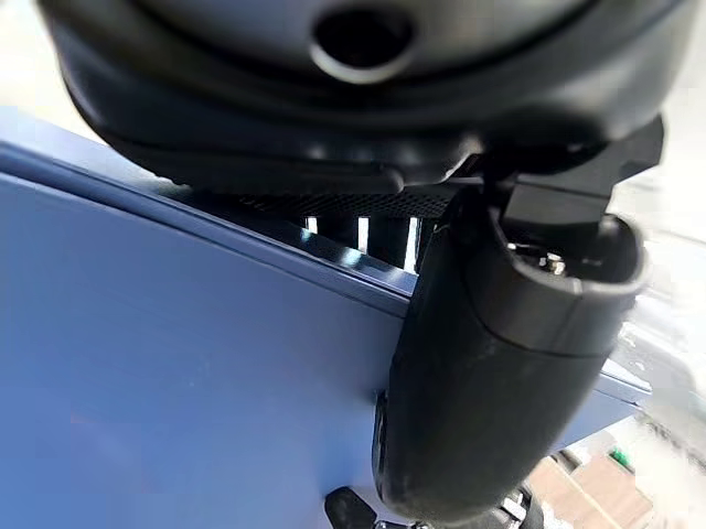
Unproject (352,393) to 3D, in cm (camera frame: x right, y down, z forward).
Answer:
(-0.5, 3.6, 10.5)

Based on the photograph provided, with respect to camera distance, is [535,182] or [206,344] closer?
[535,182]

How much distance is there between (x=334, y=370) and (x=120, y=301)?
56 mm

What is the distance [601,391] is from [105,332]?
160mm

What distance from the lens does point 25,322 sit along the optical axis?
7.5cm

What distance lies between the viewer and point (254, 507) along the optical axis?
0.134 m

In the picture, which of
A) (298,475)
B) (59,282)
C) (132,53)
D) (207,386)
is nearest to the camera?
(132,53)

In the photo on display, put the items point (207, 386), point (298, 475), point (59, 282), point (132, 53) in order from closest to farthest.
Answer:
point (132, 53) → point (59, 282) → point (207, 386) → point (298, 475)

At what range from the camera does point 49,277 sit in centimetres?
7.0

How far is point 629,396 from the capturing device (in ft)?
0.439

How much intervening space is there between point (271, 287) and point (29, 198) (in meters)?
0.046

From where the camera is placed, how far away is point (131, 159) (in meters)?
0.062

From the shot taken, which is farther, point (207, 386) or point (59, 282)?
point (207, 386)

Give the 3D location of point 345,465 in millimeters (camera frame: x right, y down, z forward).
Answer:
(-9, 73, 130)

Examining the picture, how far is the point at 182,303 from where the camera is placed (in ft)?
0.256

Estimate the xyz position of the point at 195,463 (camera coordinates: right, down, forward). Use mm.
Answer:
(-60, 64, 116)

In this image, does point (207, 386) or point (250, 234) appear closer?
point (250, 234)

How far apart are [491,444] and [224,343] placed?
67 mm

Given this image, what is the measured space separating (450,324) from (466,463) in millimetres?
31

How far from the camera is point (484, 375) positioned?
61 millimetres

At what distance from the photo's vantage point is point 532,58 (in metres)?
0.045

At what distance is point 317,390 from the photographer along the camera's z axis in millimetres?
103

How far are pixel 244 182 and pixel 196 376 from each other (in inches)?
2.30
